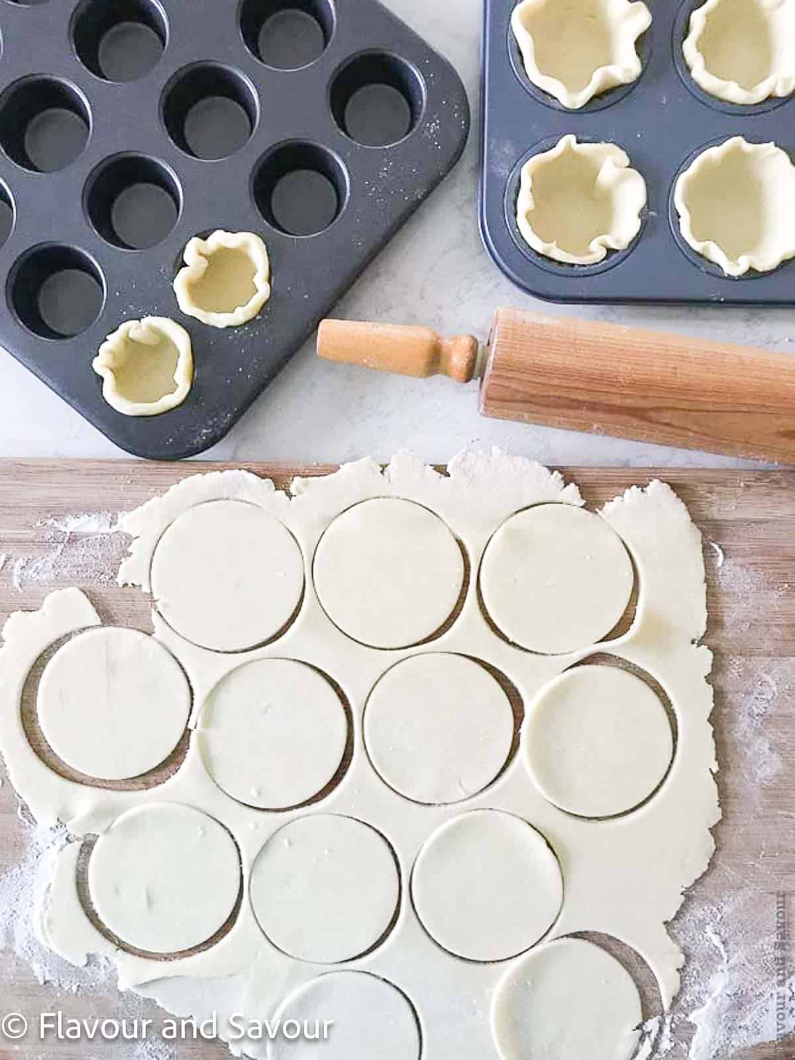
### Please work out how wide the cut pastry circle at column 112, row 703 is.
77mm

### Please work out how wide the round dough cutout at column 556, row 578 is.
76mm

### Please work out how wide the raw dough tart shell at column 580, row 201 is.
65mm

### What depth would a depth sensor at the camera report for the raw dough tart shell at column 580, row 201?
876mm

